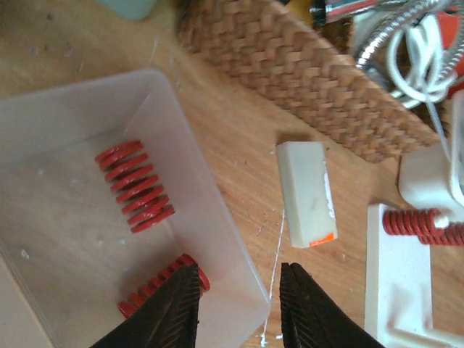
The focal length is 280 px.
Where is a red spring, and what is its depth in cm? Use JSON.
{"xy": [131, 177], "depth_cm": 16.4}
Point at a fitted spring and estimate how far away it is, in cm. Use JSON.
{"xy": [400, 222], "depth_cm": 30.9}
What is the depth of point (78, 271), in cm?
16.9
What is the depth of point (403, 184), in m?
0.38
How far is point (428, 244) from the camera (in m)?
0.38
